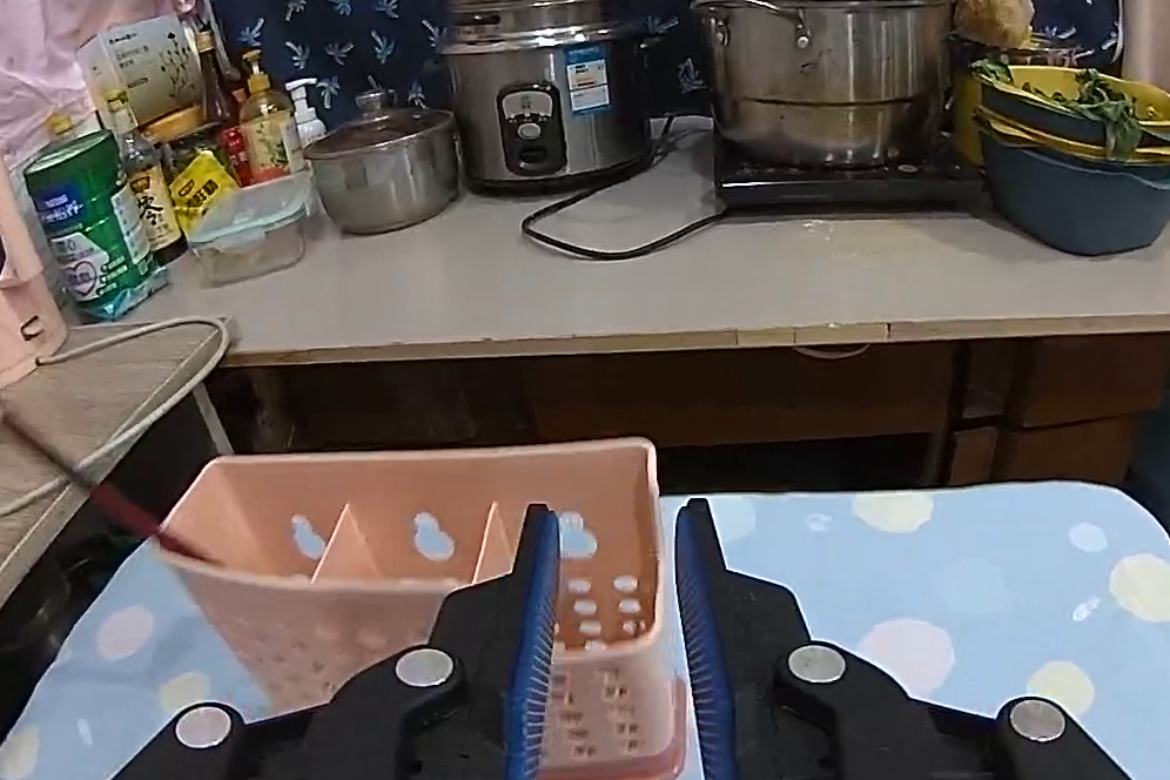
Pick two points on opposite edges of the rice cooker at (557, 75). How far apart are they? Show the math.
Actual span ≈ 22.0 cm
Edges: (452, 86), (641, 68)
Span in the image = √((641 - 452)² + (86 - 68)²) = 190 px
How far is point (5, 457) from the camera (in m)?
0.44
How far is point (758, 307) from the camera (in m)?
0.56
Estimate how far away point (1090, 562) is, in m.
0.33
